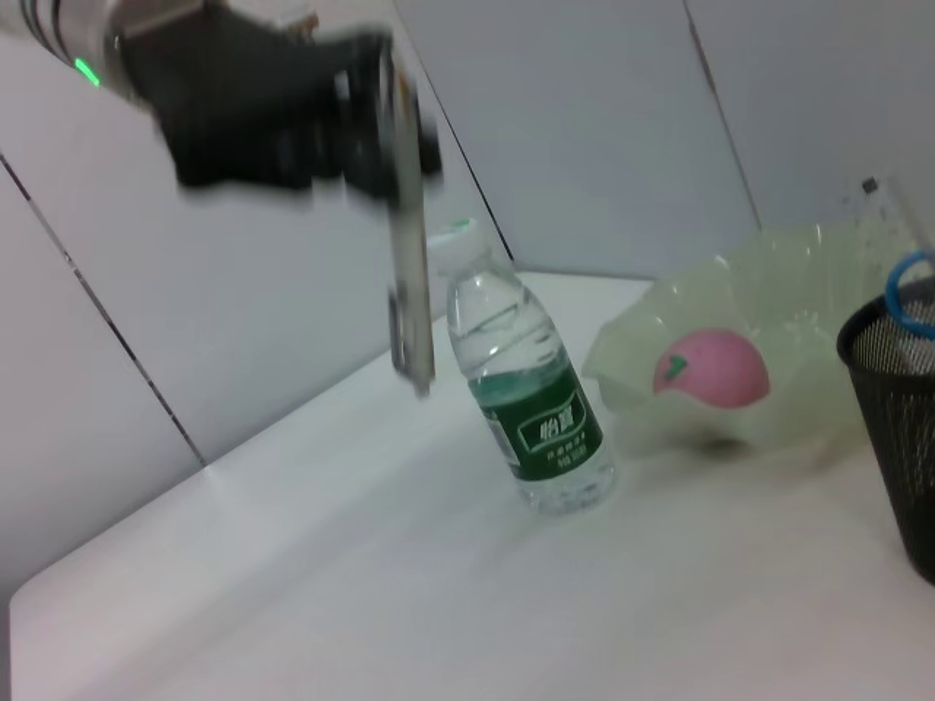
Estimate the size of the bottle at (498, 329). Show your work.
Actual size ≈ 18.2 cm
Endpoints: (449, 227), (585, 507)
Size in the image = √((585 − 449)² + (507 − 227)²) = 311 px
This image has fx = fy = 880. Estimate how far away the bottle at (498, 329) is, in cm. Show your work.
Depth = focal length × actual size / size in the image = 880 × 18.2 / 311 = 51.5 cm
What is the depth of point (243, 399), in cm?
90.1
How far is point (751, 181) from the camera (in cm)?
63.7
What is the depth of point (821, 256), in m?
0.583
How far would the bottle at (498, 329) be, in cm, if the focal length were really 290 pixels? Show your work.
Depth = focal length × actual size / size in the image = 290 × 18.2 / 311 = 17.0 cm
